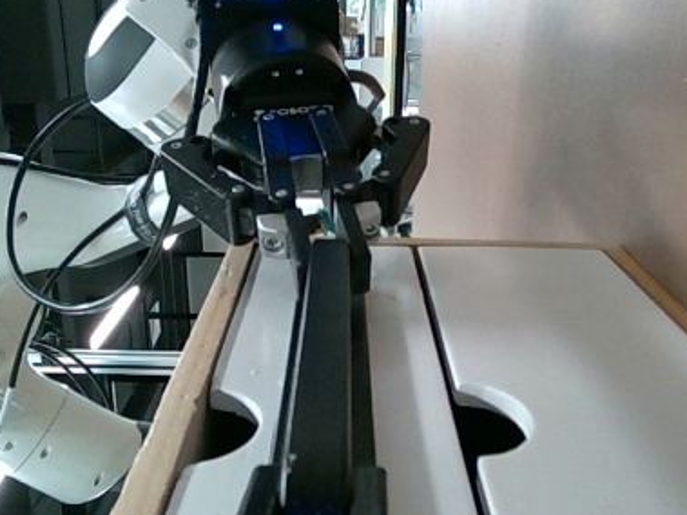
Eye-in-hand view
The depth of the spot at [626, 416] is 21 centimeters.
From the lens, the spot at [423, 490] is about 18 centimeters away.
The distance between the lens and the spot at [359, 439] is 19 centimeters.
